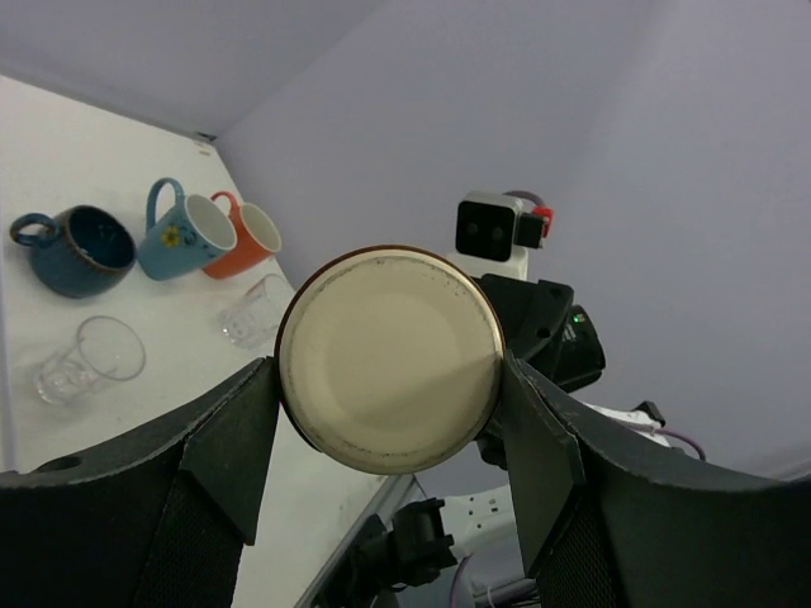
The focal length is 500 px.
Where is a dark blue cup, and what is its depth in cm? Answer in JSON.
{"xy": [77, 256], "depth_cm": 46.1}
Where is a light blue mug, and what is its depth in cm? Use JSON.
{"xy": [195, 233], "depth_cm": 57.1}
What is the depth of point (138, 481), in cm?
7.0
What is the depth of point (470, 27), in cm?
85.5
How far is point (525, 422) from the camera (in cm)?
10.8
